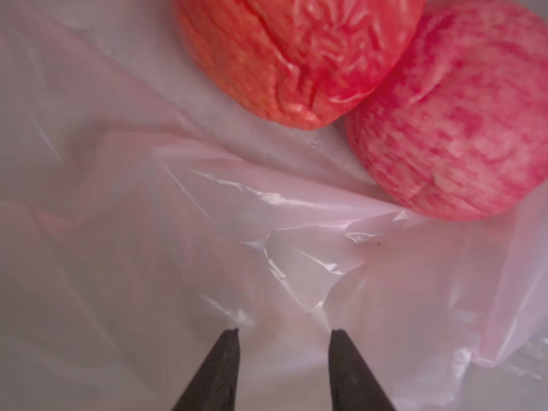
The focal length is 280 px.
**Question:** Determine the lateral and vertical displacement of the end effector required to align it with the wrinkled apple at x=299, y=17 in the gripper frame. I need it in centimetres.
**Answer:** Go 0.3 centimetres to the right and 8.9 centimetres up.

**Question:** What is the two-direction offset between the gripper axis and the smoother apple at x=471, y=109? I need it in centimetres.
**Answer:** The alignment correction needed for the smoother apple at x=471, y=109 in the gripper frame is 5.4 centimetres to the right and 6.6 centimetres up.

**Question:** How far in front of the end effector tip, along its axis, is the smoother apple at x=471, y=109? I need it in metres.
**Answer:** Close to 0.020 metres.

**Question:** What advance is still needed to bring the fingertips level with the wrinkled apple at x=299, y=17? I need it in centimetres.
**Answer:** Looks like 1.0 centimetres.

